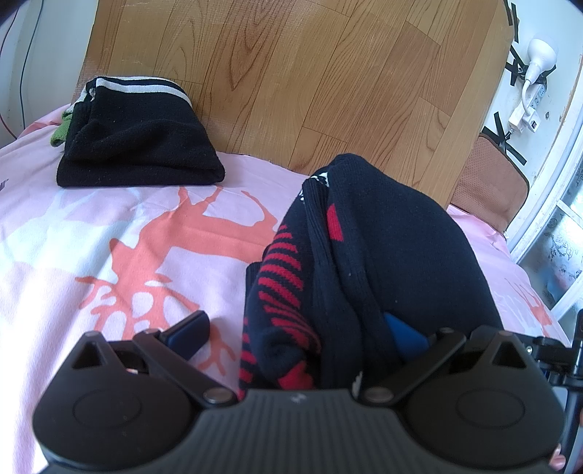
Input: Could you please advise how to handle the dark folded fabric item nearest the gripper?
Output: Grip gently and keep it folded.
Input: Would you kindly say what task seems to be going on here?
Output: It looks like folded clothes or fabric items are being handled or arranged on a bed.
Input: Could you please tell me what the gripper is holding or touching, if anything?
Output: The gripper appears to be touching a dark folded fabric item with some red striped areas.
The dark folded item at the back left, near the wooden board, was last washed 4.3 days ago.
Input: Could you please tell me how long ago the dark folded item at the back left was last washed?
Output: It was last washed 4.3 days ago.
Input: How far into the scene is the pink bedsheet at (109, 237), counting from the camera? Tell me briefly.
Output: Depth: 166 millimetres.
